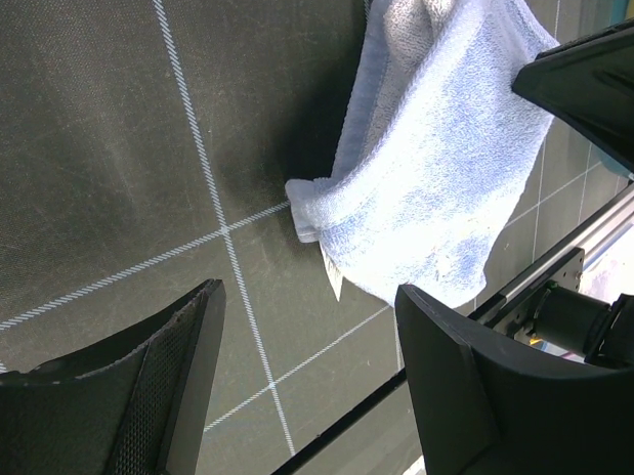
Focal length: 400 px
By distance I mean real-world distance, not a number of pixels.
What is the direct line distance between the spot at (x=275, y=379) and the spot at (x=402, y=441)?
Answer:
18.2 centimetres
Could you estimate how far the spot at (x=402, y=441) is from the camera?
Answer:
36.2 centimetres
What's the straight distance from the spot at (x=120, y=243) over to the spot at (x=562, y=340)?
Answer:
42.8 centimetres
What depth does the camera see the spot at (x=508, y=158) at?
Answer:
21.4 centimetres
